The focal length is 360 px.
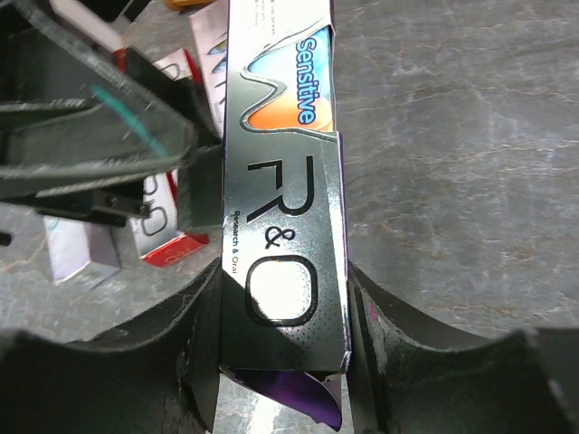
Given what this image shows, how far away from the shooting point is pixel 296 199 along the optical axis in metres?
0.128

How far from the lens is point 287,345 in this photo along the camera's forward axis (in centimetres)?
11.4

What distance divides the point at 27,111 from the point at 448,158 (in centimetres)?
27.2

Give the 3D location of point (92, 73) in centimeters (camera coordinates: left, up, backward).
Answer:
(6.3, 4.6, -11.2)

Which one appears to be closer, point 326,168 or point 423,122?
point 326,168

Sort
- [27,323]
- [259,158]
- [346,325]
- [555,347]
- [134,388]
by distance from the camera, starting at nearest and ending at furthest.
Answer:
[555,347] < [134,388] < [346,325] < [259,158] < [27,323]

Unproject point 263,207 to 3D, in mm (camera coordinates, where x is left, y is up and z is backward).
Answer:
(9, 4, -131)

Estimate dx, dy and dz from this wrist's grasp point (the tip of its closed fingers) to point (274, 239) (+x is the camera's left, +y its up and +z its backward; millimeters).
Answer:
(3, 13, 23)

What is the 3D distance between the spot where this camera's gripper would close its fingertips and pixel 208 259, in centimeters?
18.9

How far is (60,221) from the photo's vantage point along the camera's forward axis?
34.6cm

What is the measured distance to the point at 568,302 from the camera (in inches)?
9.02

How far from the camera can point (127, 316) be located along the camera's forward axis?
333mm

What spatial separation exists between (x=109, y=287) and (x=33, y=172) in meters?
0.276

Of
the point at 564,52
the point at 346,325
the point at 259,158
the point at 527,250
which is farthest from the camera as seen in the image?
the point at 564,52

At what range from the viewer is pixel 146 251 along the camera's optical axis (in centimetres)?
30.0

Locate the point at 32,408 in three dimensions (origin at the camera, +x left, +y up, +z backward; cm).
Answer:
(2.7, -2.0, -3.7)

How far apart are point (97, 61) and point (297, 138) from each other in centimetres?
7.1

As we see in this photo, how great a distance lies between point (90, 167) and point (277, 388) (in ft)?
0.299

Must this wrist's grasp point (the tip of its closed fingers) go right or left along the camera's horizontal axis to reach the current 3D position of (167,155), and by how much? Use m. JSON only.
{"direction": "left", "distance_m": 0.032}

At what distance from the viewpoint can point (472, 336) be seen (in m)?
0.070

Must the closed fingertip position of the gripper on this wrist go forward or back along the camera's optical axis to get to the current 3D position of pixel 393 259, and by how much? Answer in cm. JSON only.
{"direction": "forward", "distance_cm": 12.3}

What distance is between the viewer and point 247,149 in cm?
13.9

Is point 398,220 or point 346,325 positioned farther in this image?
point 398,220

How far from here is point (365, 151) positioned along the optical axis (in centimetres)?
30.7

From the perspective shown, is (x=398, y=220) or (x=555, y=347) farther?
(x=398, y=220)

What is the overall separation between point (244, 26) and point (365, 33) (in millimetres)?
233
